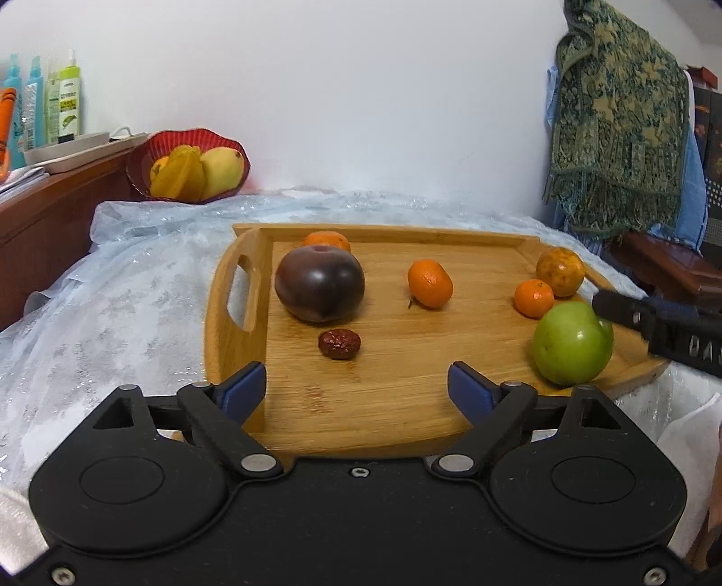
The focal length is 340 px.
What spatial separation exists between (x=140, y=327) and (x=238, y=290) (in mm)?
87

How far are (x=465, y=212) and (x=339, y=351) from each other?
1.473 feet

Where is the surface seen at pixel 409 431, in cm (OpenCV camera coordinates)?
(2.3, 6.8, 14.5)

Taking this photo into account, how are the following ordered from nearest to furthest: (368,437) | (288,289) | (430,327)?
(368,437) → (288,289) → (430,327)

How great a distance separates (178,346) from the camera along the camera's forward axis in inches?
8.06

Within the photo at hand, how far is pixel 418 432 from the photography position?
14.5cm

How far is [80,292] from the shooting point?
24.8 centimetres

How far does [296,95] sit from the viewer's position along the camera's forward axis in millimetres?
578

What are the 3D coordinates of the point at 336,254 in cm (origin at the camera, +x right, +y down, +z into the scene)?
(-1.5, -2.0, 22.8)

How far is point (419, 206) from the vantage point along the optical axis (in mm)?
558

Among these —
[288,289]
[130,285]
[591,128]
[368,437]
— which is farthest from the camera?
[591,128]

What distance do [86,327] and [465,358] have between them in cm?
29.9

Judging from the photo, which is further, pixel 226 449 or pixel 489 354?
pixel 489 354

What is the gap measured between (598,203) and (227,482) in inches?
33.43

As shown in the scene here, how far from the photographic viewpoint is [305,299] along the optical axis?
0.701ft

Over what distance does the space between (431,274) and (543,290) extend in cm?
10.4

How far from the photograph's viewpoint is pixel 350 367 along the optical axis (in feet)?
0.66

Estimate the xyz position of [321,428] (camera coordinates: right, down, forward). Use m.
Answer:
(-0.019, 0.074, 0.161)

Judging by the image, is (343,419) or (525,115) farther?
(525,115)

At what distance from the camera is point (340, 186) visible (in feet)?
2.25

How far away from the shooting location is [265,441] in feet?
0.43

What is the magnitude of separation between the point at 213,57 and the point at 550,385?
730mm

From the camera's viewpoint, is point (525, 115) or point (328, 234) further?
point (525, 115)
